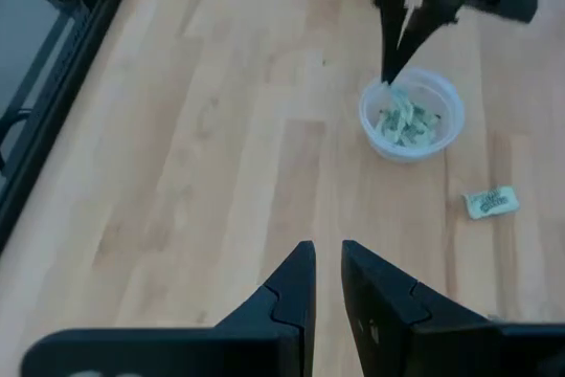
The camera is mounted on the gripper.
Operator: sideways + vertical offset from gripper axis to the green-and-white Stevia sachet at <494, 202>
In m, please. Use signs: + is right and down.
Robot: [0.204, 0.078]
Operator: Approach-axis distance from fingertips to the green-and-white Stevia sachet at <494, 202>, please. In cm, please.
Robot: 23.9
